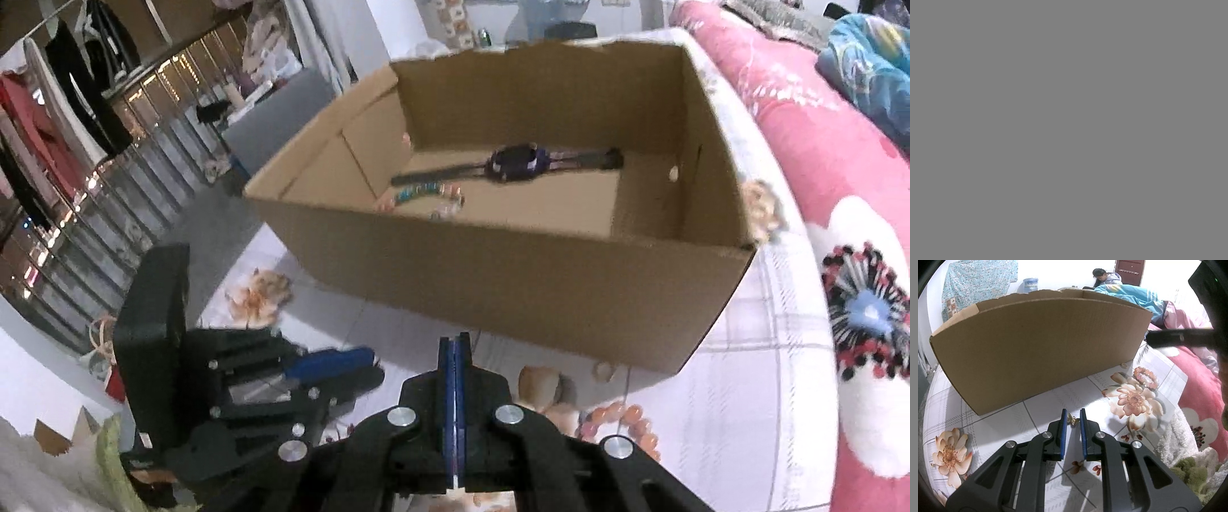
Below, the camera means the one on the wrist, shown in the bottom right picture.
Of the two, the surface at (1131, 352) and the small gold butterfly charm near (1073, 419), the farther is the surface at (1131, 352).
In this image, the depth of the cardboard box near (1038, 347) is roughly 3.9 inches.
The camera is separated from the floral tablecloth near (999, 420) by 4.6 inches.
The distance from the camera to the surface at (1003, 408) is 5.0 inches.
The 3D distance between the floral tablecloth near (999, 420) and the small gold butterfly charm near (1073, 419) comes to 3.5 inches.
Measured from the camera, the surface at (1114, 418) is 5.4 inches away.
